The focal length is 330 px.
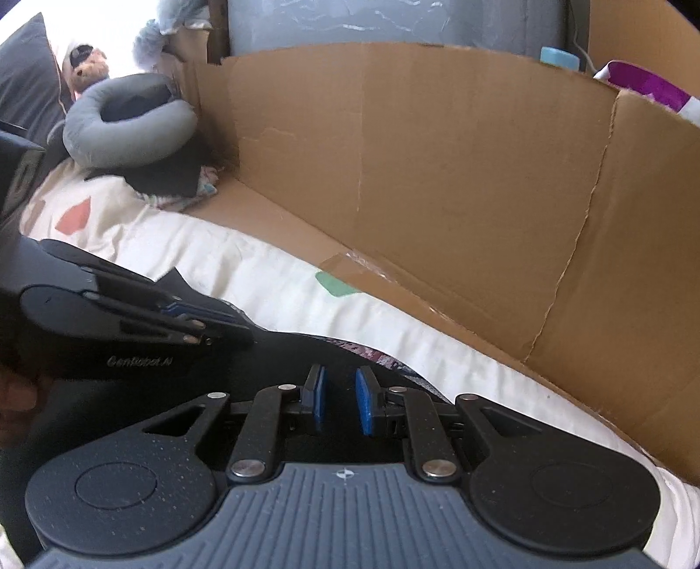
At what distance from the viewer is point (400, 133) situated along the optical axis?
236 mm

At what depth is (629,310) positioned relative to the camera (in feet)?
0.45

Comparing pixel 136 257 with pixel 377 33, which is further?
pixel 136 257

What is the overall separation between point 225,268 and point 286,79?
230mm

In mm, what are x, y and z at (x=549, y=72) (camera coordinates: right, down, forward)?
(114, -129, 126)

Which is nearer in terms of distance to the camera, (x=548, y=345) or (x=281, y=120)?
(x=548, y=345)

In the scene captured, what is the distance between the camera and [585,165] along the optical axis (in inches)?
5.28

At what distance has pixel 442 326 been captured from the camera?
27.1 centimetres

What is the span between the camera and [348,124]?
277 millimetres

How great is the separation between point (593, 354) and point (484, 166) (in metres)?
0.15

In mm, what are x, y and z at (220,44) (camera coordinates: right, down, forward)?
(-211, -419, 385)

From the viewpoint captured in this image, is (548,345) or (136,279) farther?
(548,345)

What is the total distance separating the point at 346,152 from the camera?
0.30 meters

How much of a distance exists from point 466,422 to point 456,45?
0.957 ft

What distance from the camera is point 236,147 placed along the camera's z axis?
0.48m

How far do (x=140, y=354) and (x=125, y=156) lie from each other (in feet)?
1.42

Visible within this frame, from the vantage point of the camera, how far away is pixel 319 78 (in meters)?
0.27

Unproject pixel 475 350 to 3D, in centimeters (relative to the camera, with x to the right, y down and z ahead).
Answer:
(9.5, 3.8, 23.2)

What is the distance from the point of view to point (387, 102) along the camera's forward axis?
0.23m

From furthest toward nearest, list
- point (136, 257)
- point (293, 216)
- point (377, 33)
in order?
point (293, 216) > point (136, 257) > point (377, 33)

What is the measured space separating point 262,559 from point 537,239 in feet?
0.70

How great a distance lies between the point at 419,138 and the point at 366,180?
0.259 ft

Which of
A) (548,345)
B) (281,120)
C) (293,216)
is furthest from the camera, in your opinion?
(293,216)
